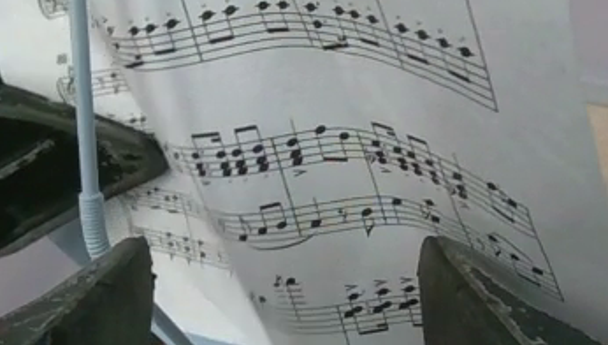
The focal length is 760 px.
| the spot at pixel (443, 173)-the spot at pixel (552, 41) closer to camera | The spot at pixel (552, 41) |
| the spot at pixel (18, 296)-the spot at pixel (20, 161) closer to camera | The spot at pixel (20, 161) |
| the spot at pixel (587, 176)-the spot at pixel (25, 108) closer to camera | The spot at pixel (587, 176) |
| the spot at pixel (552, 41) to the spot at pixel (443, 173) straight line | 3.5 centimetres |
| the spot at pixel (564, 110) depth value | 11.3 centimetres |
